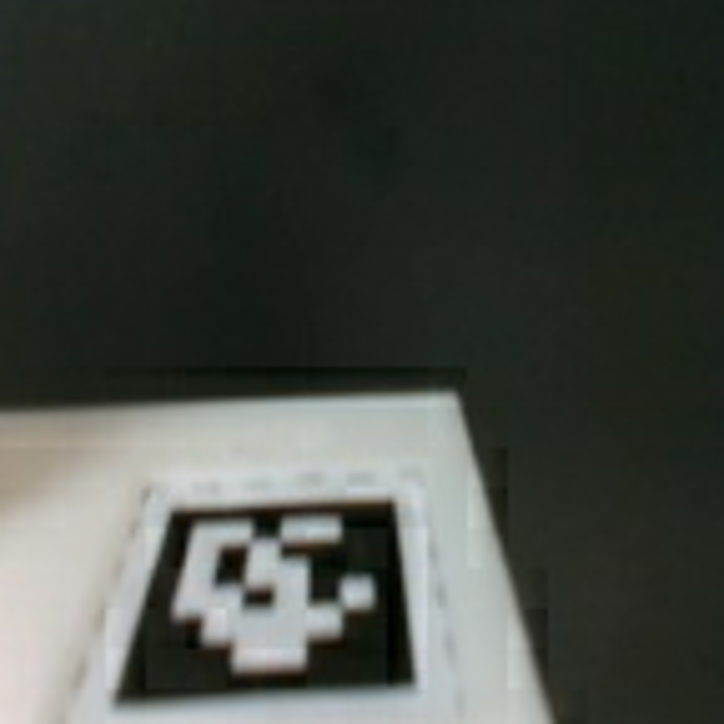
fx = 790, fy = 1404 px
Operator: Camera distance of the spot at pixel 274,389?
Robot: 139 mm
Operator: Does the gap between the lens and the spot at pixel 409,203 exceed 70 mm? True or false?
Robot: True
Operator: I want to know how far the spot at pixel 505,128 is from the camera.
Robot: 134 mm
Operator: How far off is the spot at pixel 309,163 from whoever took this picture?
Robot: 133 mm
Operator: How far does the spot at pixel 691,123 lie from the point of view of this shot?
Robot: 136 mm
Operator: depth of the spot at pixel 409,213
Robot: 136 mm
